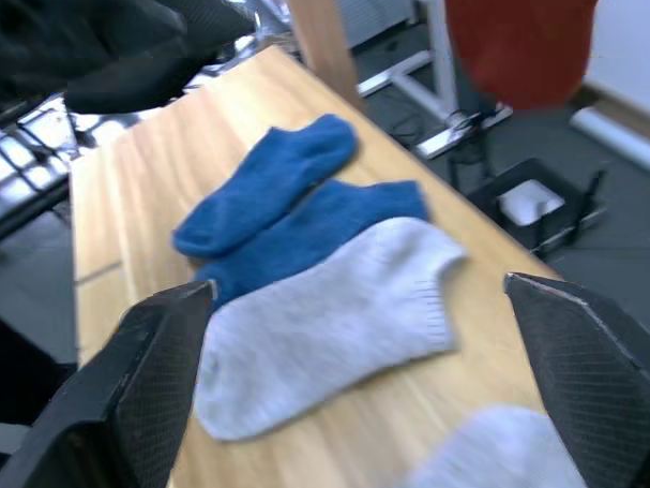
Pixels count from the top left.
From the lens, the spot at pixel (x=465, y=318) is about 9.3 in away.
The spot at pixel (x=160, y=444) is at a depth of 2.8 in.
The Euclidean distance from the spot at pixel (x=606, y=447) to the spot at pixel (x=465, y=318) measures 6.8 in.
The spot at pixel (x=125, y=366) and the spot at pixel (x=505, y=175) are 42.5 in apart.
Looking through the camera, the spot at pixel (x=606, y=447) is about 2.7 in away.
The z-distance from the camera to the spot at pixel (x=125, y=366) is 2.5 in.
